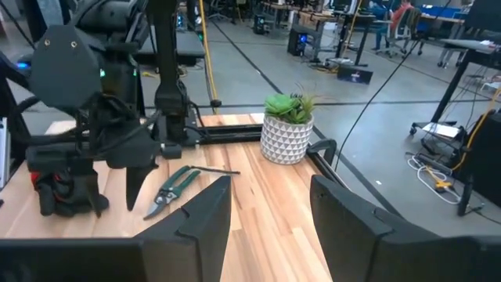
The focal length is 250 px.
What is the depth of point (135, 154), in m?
0.302
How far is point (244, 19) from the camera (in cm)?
717.8
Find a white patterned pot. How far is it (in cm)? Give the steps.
Location: (284, 136)
Edges: (260, 139), (307, 141)
Size in pixels = √((307 - 260)² + (141 - 139)²) = 47 px
Real size ≈ 12.6 cm
Depth = focal length · real size / size in pixels = 250 · 12.6 / 47 = 67.0 cm
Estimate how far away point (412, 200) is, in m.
1.895
